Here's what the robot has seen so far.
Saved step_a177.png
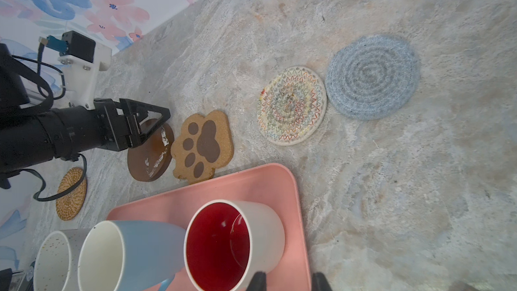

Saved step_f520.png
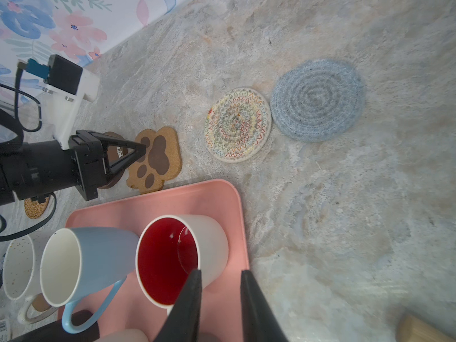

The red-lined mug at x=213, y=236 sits 13.0 centimetres from the gripper's fingertips.
